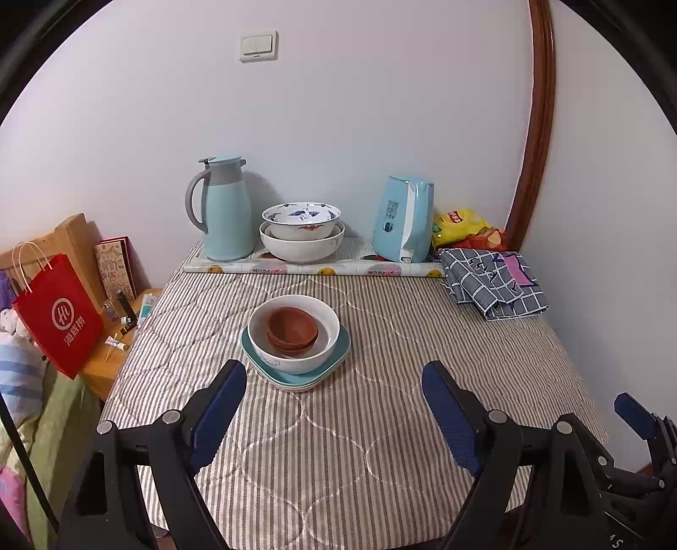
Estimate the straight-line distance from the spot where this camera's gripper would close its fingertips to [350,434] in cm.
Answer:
22.0

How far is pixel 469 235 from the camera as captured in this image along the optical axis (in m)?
0.611

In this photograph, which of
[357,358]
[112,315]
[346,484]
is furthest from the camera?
[112,315]

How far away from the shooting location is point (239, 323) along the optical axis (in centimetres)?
43.6

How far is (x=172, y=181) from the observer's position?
22.55 inches

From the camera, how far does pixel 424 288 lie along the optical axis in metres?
0.549

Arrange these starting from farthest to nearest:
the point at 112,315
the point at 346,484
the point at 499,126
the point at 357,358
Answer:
the point at 112,315 > the point at 499,126 > the point at 357,358 > the point at 346,484

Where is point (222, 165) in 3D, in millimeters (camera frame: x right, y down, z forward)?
(-237, -272, 466)

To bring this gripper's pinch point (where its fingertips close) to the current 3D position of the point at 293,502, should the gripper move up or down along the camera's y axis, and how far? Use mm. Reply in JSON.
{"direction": "down", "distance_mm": 198}

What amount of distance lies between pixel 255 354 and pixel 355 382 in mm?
148

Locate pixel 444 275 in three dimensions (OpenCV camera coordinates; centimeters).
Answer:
(25.8, -4.4, 57.1)

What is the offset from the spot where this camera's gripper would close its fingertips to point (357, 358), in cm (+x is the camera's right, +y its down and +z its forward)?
(3.6, 6.5, 26.4)

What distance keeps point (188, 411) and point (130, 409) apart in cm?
34.4

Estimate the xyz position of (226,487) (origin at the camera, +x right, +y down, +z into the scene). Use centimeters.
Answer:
(-12.6, 22.6, 22.3)

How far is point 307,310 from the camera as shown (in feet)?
1.261

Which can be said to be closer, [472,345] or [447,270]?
[472,345]

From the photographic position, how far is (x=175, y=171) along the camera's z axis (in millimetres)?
556

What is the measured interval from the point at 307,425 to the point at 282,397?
0.055 metres

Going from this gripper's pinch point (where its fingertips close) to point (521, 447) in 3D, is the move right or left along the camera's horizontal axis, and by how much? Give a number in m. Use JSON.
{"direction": "right", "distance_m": 0.061}

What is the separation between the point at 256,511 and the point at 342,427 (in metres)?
0.155

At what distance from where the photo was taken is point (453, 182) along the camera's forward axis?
0.641 m

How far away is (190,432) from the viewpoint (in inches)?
2.63

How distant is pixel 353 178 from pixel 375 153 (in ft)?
0.298

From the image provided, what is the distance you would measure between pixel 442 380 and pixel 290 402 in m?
0.274

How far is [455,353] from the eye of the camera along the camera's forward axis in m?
0.410

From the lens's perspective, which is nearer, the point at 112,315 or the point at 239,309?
the point at 239,309

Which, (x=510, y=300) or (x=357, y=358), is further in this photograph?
(x=510, y=300)
